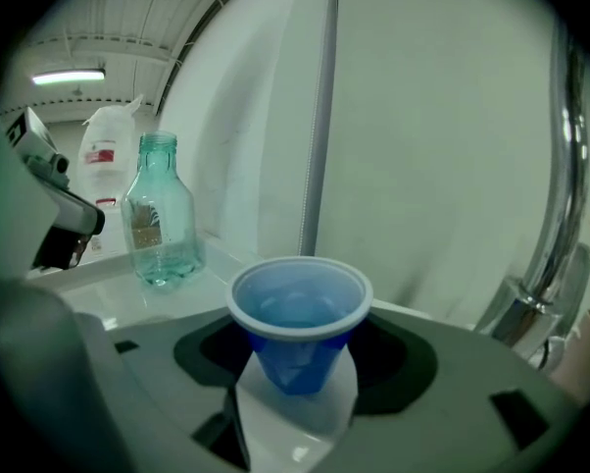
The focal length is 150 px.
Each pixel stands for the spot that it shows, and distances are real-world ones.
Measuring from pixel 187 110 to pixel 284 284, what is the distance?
788 millimetres

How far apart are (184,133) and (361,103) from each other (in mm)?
631

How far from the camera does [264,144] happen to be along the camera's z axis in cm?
17.6

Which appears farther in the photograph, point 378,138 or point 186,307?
point 378,138

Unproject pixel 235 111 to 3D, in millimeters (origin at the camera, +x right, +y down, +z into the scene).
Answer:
(-110, -227, 209)

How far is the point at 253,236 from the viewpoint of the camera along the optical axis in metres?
0.214

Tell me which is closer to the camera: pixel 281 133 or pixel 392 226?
pixel 281 133

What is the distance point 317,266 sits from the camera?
9.5 cm

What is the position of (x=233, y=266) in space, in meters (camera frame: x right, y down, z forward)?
(-0.092, 0.045, 0.212)

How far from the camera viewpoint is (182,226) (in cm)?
19.9

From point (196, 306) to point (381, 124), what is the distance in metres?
0.400

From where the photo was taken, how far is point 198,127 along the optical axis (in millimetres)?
330

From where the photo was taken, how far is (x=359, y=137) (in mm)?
219

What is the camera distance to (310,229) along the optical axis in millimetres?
289

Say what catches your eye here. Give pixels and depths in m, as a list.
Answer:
- blue cup [297,315]: 0.101 m

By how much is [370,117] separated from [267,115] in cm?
18.3

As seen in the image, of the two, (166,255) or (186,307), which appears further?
(166,255)

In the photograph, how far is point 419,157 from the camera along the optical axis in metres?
0.168
